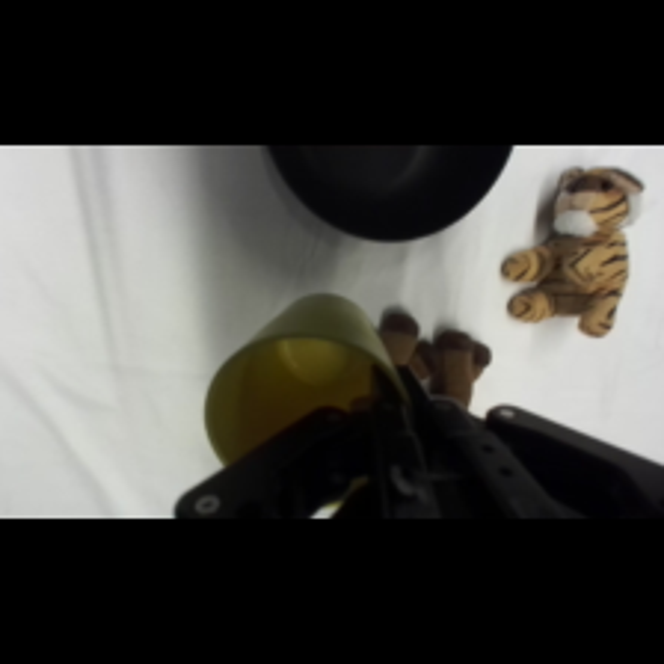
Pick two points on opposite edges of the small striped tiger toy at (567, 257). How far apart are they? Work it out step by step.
True size ≈ 12.4 cm
Edges: (555, 316), (585, 171)
Size in the image = sqrt((585 - 555)^2 + (316 - 171)^2) = 148 px
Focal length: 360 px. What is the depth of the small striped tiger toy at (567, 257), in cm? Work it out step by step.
Distance from the camera = focal length * true size / size in the image = 360 * 12.4 / 148 = 30.2 cm
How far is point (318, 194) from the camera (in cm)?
26.2
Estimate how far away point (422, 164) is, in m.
0.293
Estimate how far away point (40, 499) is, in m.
0.316
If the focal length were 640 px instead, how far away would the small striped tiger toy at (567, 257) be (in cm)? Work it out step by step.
Distance from the camera = focal length * true size / size in the image = 640 * 12.4 / 148 = 53.6 cm
